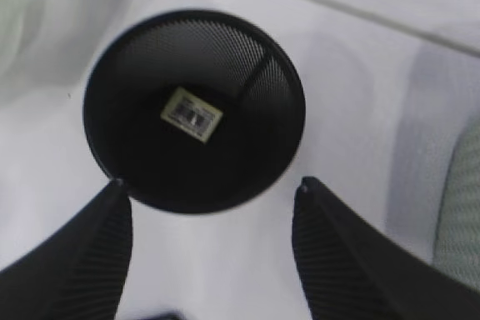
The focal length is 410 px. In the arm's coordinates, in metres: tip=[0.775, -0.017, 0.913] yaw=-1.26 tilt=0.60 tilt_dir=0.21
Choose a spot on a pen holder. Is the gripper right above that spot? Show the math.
Pen holder: pixel (195, 111)
Spot straight below the gripper: (192, 181)
Offset right in the image: about 0.002 m
Offset up in the image: about 0.041 m
Image right, in the arm's axes = (cos(yaw), sin(yaw)) = (cos(-1.26), sin(-1.26)) = (0.306, -0.952)
Image up, in the arm's axes = (-sin(yaw), cos(yaw)) = (0.952, 0.306)
Move = offset right * image right + offset up * image up = 0.002 * (0.306, -0.952) + 0.041 * (0.952, 0.306) = (0.040, 0.011) m
Goal = tip + move = (0.775, -0.017) + (0.040, 0.011) = (0.815, -0.006) m
Length of the move = sqrt(0.040^2 + 0.011^2) = 0.041 m
Lined up (within 0.02 m)? 0.041 >= 0.02, so no
